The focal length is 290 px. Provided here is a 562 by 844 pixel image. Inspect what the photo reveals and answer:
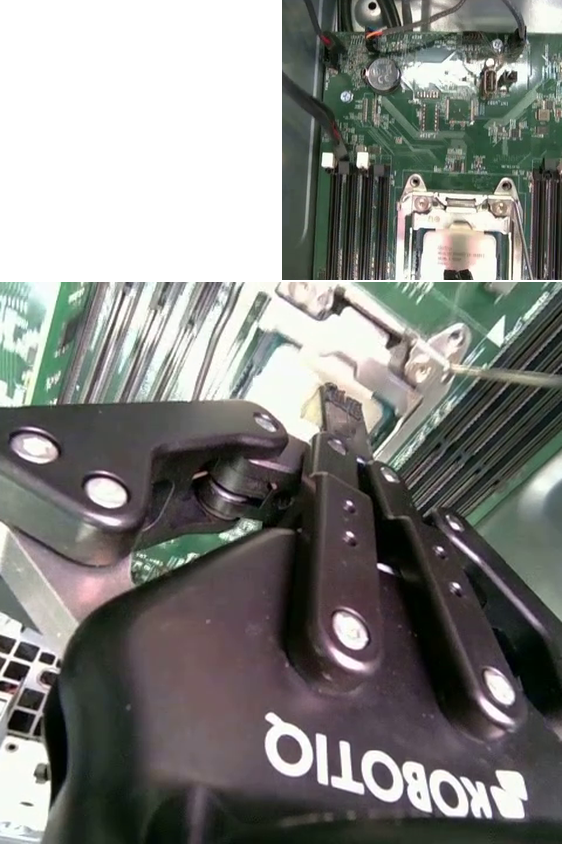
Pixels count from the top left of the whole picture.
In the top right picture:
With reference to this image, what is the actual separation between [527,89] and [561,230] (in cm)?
8.4

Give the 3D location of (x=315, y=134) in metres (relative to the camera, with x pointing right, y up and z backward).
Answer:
(-0.065, 0.004, -0.175)

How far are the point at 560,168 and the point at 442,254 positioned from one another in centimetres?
8.1

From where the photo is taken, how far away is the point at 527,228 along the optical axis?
0.168 m

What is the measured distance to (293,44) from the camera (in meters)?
0.150

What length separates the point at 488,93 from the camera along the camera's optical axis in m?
0.172

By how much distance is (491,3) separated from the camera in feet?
0.641

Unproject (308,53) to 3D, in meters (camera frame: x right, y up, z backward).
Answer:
(-0.065, 0.049, -0.166)

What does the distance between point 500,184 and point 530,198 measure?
0.020m

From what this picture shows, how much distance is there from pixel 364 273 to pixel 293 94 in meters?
0.112

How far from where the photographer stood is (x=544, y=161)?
0.160 metres

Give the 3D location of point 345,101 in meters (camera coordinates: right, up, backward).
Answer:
(-0.047, 0.024, -0.176)

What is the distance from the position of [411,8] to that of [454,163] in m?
0.111

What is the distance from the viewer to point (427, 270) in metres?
0.159

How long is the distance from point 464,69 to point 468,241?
10.1cm

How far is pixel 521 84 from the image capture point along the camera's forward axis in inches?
6.92

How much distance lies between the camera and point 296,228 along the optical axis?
0.518 feet

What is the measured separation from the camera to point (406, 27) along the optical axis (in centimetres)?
16.4
